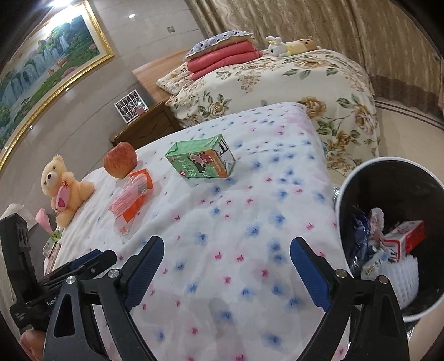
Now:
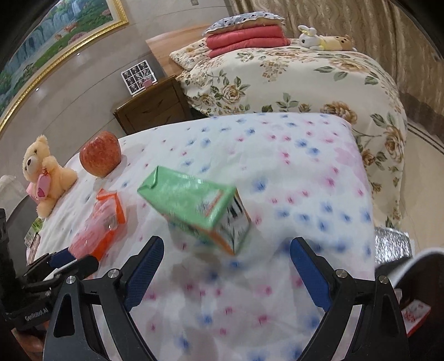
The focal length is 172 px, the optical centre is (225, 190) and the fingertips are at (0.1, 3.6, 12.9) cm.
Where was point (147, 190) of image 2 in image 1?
[172, 152]
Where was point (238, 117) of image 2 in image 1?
[222, 117]
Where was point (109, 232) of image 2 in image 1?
[141, 196]
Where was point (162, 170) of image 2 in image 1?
[179, 143]
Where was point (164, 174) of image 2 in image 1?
[181, 144]
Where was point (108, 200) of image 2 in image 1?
[139, 174]
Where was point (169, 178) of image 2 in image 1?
[185, 144]
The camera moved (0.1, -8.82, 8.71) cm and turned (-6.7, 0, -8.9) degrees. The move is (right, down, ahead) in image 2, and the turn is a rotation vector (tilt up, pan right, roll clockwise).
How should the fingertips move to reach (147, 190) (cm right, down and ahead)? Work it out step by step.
Same point in image 1: (172, 152)
Lens distortion: small
Without the rotation = (172, 152) rotated by (6.7, 0, 8.9) degrees = (178, 122)
Disparity in y = 122 − 190 = -68 px
Pixels from centre = 122 − 190 = -68 px
Depth = (focal length × move down − pixels from centre × move ahead) / disparity = (172 × (-8.82) − (-68) × 8.71) / (-68) = (-1517.04 − (-592.28)) / (-68) = -924.76 / (-68) = 13.6 cm
Right of the camera ≈ -6.7 cm
Down from the camera ≈ 0.0 cm
Offset = (right, down, depth) − fingertips = (-6.7, 0.0, 13.6) − (0.1, 3.6, 12.9) = (-6.8, -3.6, 0.7) cm
If I closed now, would that point be between the fingertips? no
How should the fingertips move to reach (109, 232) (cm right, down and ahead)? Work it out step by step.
Same point in image 1: (141, 196)
Lens distortion: too large to triangulate
Depth by eye ≈ 15.7 cm
Right of the camera ≈ -13.1 cm
Down from the camera ≈ 4.8 cm
Offset = (right, down, depth) − fingertips = (-13.1, 4.8, 15.7) − (0.1, 3.6, 12.9) = (-13.2, 1.2, 2.8) cm
If I closed now, would that point be between the fingertips? no
